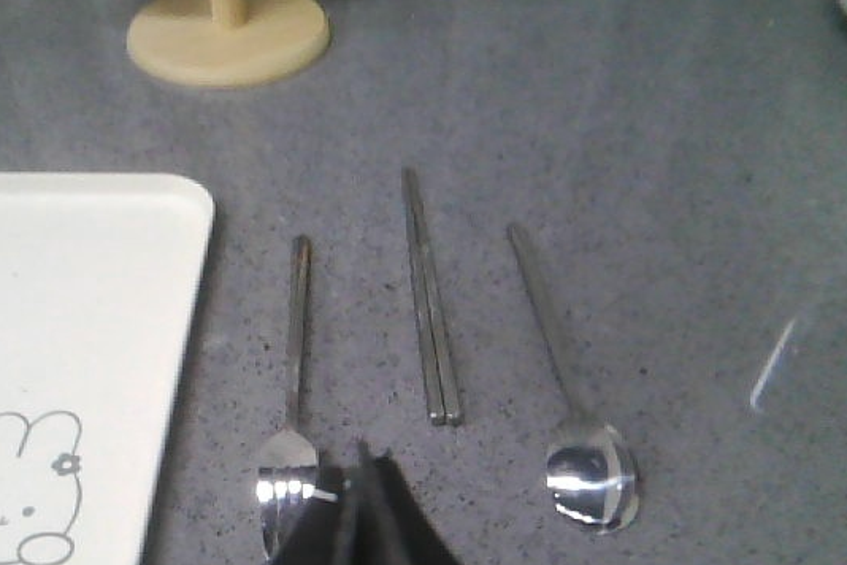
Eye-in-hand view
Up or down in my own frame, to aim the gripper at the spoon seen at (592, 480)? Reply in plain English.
The gripper should go down.
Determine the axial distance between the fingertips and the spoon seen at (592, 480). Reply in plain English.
I'd say 17.3 cm.
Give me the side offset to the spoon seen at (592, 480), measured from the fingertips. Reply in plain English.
I'd say 9.5 cm right.
